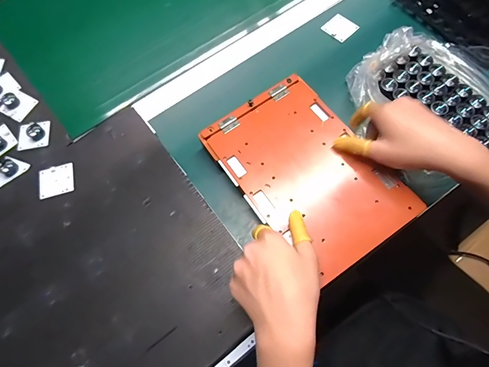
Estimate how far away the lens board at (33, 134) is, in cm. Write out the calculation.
Edges: (18, 136), (49, 136)
Real span: about 4.8 cm
Apparent span = 49 - 18 = 31 px
Focal length: about 320 px
Depth = focal length * real span / apparent span = 320 * 4.8 / 31 = 49.5 cm
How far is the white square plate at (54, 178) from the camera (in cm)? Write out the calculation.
Edges: (71, 162), (40, 199)
Real span: about 6.9 cm
Apparent span = sqrt((71 - 40)^2 + (199 - 162)^2) = 48 px
Depth = focal length * real span / apparent span = 320 * 6.9 / 48 = 46.0 cm
